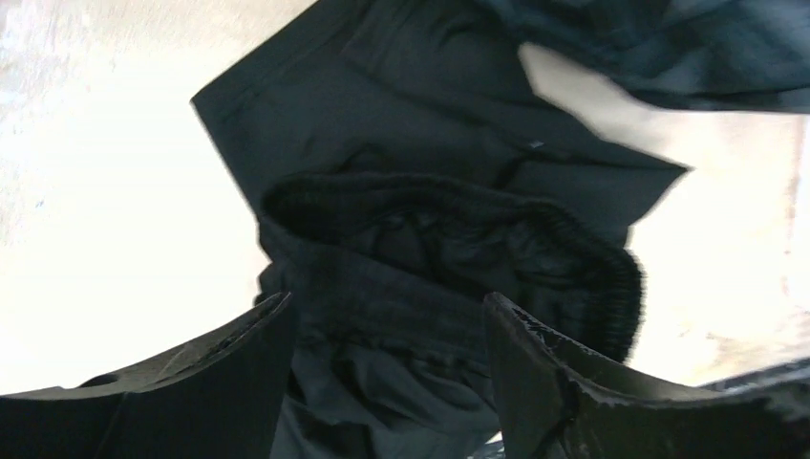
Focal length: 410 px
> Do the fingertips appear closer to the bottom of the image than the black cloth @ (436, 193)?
Yes.
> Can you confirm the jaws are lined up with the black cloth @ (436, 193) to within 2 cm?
No
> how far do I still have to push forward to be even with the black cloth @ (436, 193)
Roughly 8.3 cm.
